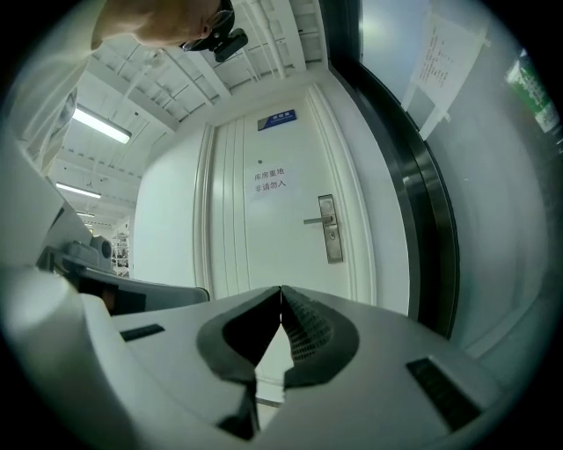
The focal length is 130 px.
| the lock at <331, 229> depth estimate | 60 cm |
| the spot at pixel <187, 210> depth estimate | 88 cm |
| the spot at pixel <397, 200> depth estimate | 51 cm |
